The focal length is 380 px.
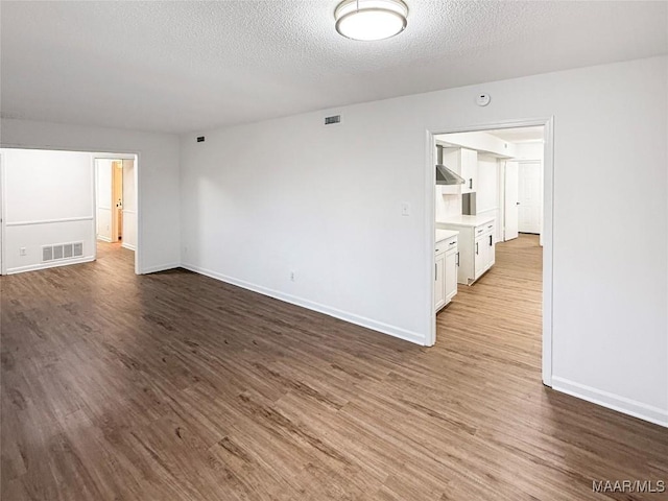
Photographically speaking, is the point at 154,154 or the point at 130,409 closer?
the point at 130,409

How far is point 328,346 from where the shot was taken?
362 cm

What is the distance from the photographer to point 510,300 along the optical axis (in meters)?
4.94

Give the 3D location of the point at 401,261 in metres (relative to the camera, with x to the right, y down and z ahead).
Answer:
(0.66, 0.11, 3.73)

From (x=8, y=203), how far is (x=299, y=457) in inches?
277

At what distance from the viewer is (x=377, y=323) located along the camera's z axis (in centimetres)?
399

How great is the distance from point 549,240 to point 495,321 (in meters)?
1.65

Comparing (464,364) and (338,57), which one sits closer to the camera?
(338,57)

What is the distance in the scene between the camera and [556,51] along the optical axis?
2.32 m

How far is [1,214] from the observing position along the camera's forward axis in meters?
6.32

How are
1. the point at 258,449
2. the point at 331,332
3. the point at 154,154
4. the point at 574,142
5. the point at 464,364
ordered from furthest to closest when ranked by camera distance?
the point at 154,154 > the point at 331,332 > the point at 464,364 > the point at 574,142 > the point at 258,449

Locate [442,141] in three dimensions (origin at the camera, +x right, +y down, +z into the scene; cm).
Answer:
(154, -156, 541)

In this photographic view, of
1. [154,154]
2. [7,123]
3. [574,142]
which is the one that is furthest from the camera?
[154,154]

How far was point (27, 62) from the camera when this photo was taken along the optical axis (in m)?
2.57

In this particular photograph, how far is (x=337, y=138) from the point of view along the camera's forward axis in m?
4.10

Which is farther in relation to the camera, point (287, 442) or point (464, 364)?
point (464, 364)

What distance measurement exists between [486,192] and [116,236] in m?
9.24

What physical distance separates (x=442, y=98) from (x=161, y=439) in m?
3.29

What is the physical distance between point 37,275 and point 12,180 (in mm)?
1647

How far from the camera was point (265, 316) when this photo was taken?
14.5 feet

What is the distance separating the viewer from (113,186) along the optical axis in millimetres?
9766

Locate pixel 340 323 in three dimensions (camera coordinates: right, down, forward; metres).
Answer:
(0.08, 0.81, 4.21)

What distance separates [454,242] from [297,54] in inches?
127
